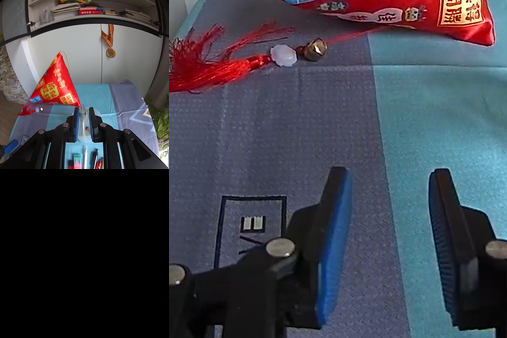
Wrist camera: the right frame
The red tassel @ (203, 68) and the striped cloth @ (274, 151): distance?
A. 15.2 inches
B. 7.6 inches
C. 3.9 inches
C.

Is the surface at (351, 10) less than 5 inches out from the lens?
A. Yes
B. No
B.

Can you tell how far the striped cloth @ (274, 151) is from the camera?
A. 2.1 inches
B. 1.0 inches
C. 4.4 inches
D. 9.3 inches
D.

If you measured from the camera, would the red tassel @ (203, 68) or the surface at (216, 317) be closer?
A. the surface at (216, 317)
B. the red tassel @ (203, 68)
A.

At what distance from the camera does the surface at (194, 260) appear?
A. 7.5 inches
B. 29.3 inches
C. 14.8 inches
A.

